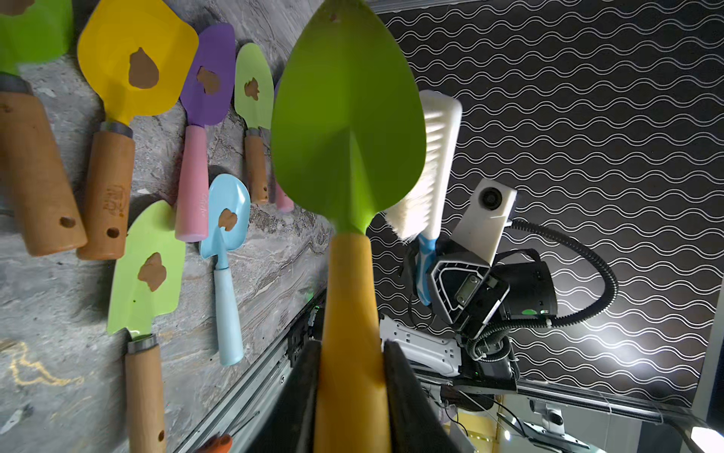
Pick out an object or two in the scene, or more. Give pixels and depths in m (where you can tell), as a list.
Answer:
- bristles (415, 196)
- hand trowel (348, 117): 0.116 m

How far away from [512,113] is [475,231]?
22.51 inches

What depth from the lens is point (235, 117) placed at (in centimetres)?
31.1

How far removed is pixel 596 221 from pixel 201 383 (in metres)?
0.868

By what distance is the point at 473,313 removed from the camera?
24.9 centimetres

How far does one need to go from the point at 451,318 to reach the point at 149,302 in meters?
0.270

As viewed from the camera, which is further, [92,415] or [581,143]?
[581,143]

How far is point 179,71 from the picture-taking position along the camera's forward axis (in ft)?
0.718

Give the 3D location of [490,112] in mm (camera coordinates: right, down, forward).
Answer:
(364, -260, 687)

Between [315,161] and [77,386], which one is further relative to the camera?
[77,386]

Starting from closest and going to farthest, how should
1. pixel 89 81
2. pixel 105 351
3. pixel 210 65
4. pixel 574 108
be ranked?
pixel 89 81 → pixel 105 351 → pixel 210 65 → pixel 574 108

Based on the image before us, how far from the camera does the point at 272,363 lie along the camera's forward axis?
422mm

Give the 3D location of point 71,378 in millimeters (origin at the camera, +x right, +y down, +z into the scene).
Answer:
(-195, 105, 173)

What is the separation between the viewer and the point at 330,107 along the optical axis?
0.382 feet

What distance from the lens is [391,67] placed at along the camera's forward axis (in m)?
0.114

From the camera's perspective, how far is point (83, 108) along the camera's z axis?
0.559 feet

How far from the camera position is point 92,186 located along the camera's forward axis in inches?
6.38

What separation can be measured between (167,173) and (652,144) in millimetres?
951
